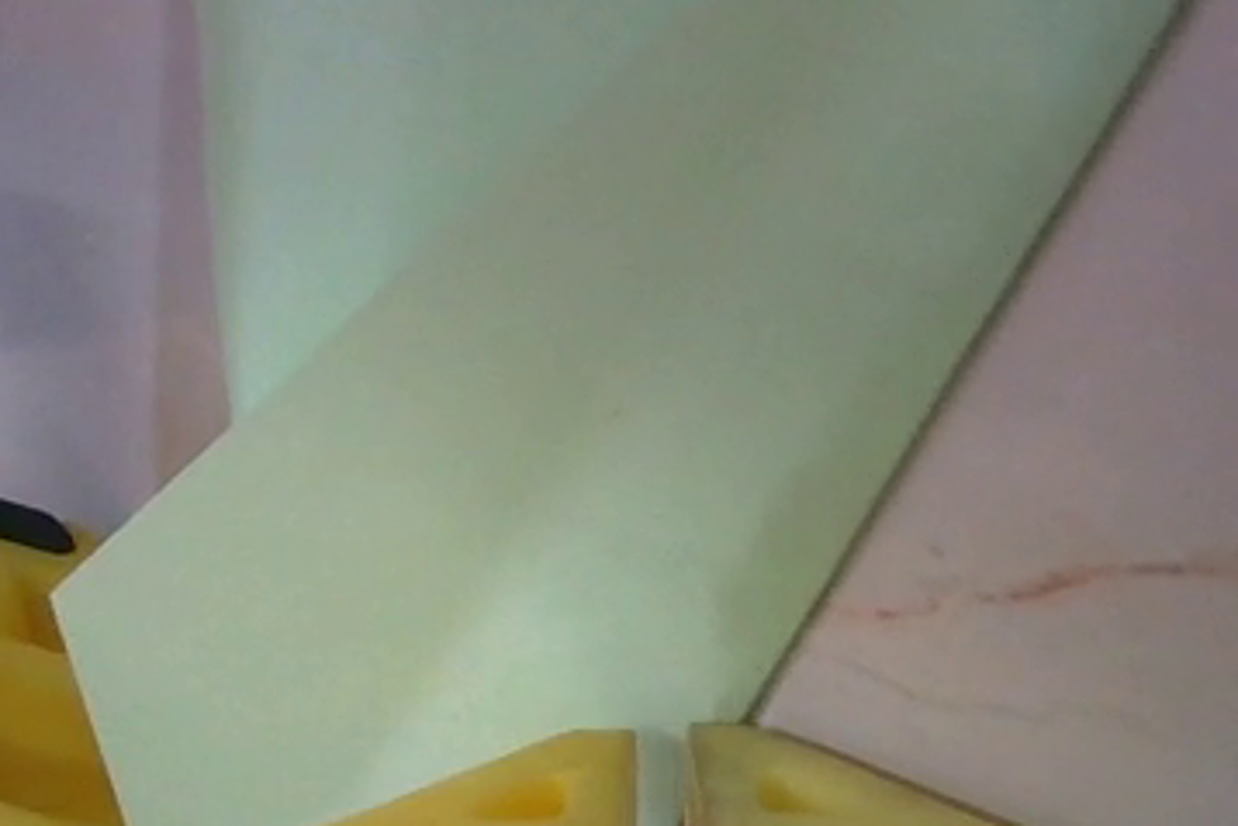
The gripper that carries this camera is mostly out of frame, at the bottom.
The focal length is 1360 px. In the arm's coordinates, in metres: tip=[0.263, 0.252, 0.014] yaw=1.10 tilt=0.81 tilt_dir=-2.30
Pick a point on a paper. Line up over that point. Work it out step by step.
Paper: pixel (555, 499)
Going straight down, the gripper lands at: (667, 793)
Error right in the picture ≈ -0.010 m
Error up in the picture ≈ 0.020 m
Picture right, in the arm's axes = (cos(yaw), sin(yaw)) = (cos(1.10), sin(1.10)) = (0.454, 0.891)
Picture up, in the arm's axes = (-sin(yaw), cos(yaw)) = (-0.891, 0.454)
Move = error right * picture right + error up * picture up = -0.010 * (0.454, 0.891) + 0.020 * (-0.891, 0.454) = (-0.022, 0.000) m
Goal = tip + move = (0.263, 0.252) + (-0.022, 0.000) = (0.241, 0.252) m
Length of the move = sqrt((-0.022)^2 + 0.000^2) = 0.022 m
Lined up to begin with (within 0.02 m)? 0.022 >= 0.02, so no
